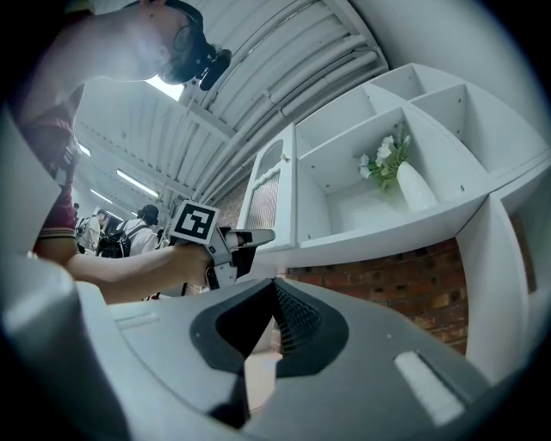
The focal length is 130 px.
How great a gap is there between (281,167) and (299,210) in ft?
0.668

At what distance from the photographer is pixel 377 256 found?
0.359 m

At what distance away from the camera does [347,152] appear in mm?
393

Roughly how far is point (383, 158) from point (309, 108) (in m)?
1.090

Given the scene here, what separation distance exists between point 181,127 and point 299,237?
2357 millimetres

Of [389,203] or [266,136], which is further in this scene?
[266,136]

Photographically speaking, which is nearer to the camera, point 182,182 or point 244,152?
point 244,152

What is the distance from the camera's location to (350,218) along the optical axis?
0.476 metres

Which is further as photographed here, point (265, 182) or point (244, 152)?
point (244, 152)

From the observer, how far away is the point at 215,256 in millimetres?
181

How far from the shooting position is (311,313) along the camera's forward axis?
0.211 feet

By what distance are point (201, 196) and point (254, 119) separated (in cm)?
195.0

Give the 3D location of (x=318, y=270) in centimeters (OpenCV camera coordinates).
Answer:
(18.4, 23.7, 53.5)

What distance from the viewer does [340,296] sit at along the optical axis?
74 mm

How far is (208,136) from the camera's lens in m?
1.651

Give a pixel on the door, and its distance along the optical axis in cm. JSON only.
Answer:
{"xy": [280, 186], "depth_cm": 41.4}

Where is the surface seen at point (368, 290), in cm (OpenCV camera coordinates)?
(32.2, 25.6, 36.1)

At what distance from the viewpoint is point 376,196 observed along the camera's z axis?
1.389ft
